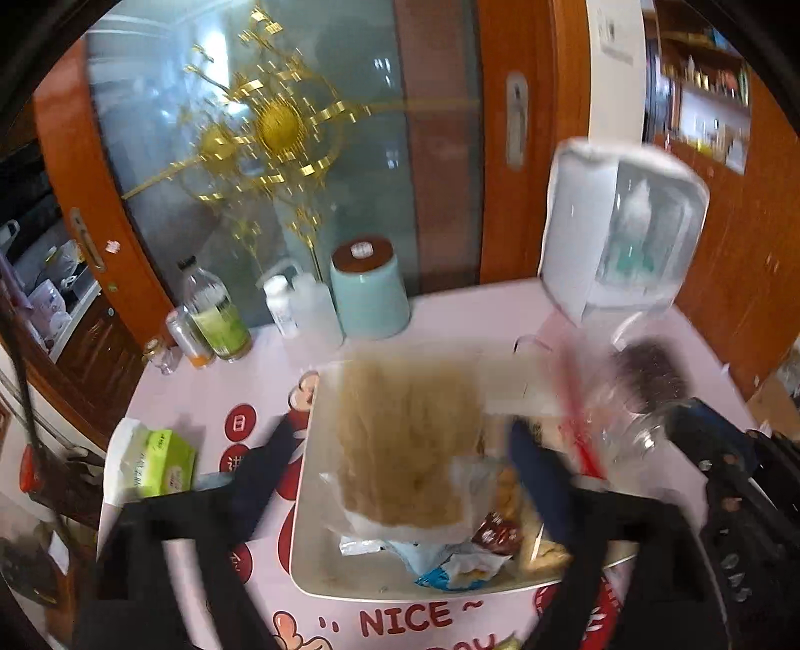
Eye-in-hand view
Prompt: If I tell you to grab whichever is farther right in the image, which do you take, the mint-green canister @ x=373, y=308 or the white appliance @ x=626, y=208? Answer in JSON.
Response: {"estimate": "the white appliance"}

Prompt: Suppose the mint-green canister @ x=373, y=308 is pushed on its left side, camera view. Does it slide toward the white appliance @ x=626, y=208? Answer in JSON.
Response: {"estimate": "yes"}

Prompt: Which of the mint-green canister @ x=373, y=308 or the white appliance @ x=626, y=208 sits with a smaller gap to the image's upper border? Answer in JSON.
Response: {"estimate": "the white appliance"}

